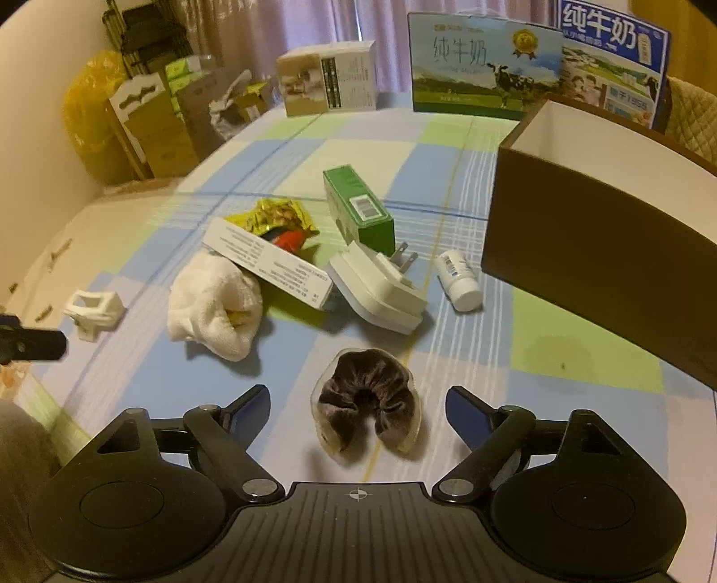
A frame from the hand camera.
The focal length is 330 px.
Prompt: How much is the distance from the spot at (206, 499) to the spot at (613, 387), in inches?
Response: 10.4 inches

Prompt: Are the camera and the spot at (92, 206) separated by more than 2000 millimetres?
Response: no

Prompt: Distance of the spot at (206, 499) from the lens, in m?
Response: 0.050 metres

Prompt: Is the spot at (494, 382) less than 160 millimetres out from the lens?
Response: no

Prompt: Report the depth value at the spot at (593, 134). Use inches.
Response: 11.7 inches

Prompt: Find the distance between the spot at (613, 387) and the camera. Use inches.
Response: 7.6 inches

